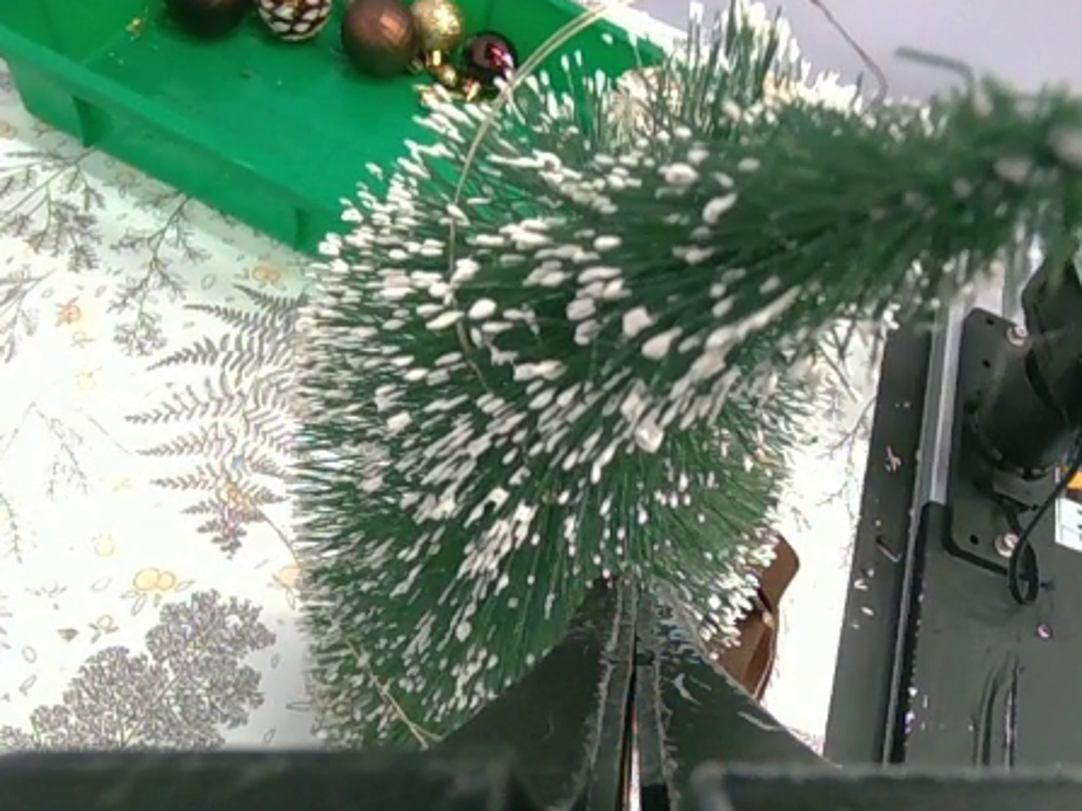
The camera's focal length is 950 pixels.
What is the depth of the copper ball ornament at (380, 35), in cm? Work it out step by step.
True size ≈ 4.5 cm
Edges: (342, 35), (417, 35)
Size in pixels = 417 - 342 = 75 px
Depth = focal length * true size / size in pixels = 950 * 4.5 / 75 = 57.0 cm
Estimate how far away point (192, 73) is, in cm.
55.8
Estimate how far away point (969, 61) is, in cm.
73.2
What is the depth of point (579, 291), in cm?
14.4
